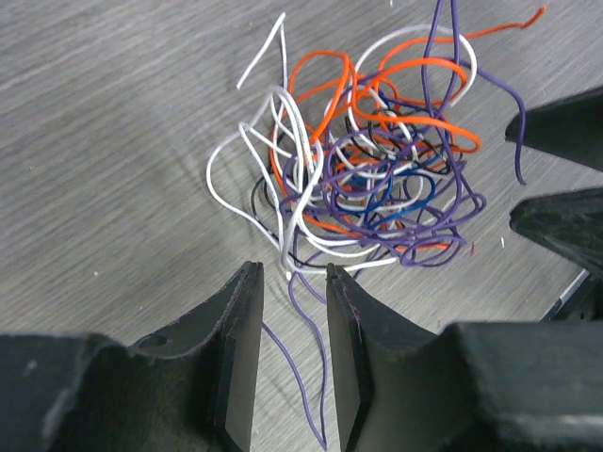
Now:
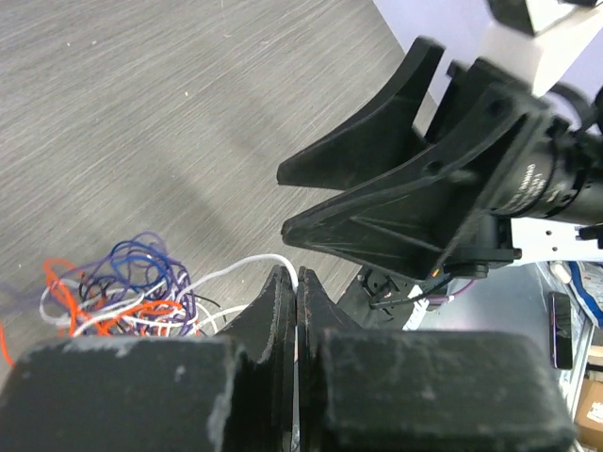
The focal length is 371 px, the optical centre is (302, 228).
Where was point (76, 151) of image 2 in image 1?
[210, 78]
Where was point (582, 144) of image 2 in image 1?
out of view
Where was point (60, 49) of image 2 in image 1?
out of view
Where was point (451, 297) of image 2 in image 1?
out of view
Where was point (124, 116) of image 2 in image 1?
[294, 26]
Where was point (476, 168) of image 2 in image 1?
out of view
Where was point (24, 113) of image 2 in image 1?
out of view
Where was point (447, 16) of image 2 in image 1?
out of view
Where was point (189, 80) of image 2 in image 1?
out of view
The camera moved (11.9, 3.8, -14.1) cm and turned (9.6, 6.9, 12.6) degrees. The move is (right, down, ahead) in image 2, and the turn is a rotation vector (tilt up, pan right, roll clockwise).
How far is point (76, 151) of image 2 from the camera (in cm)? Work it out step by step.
Same point in image 1: (210, 78)
Lens distortion: small
With the camera's turn undone = (210, 78) rotated by (-9.6, -6.9, -12.6) degrees = (143, 169)
Shift in x = 143 - 76 = 67 px
Pixels from centre = 143 - 302 = -159 px
Depth = (focal length · move right - pixels from centre · move ahead) / shift = (371 · 11.9 - (-159) · (-14.1)) / 67 = (4414.9 - 2241.9) / 67 = 2173 / 67 = 32.4 cm
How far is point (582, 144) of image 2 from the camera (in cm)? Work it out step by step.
Same point in image 1: out of view, so can't triangulate
Estimated depth ≈ 20.0 cm
